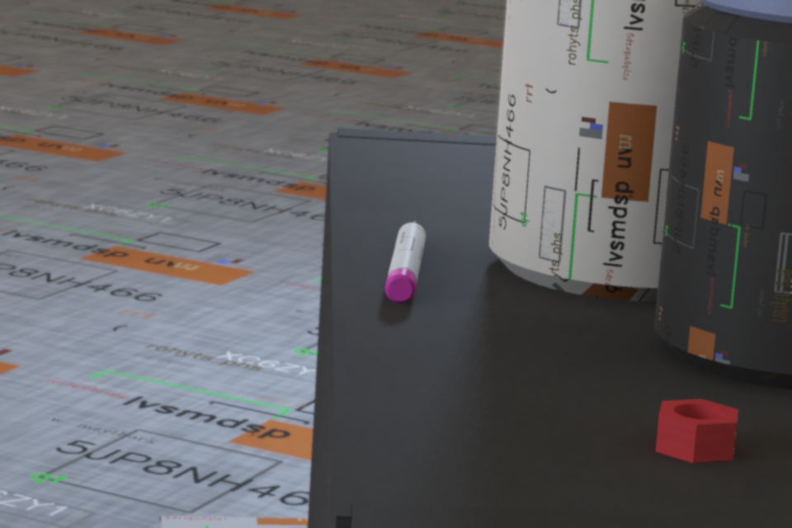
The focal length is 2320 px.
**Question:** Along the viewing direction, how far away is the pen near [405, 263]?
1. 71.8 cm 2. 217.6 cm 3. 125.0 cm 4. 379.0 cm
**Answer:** 1

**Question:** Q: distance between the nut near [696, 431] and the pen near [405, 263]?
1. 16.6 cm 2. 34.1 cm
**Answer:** 1

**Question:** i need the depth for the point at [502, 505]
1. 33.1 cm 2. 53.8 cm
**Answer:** 2

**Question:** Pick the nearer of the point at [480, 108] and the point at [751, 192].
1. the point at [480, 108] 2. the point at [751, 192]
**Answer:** 2

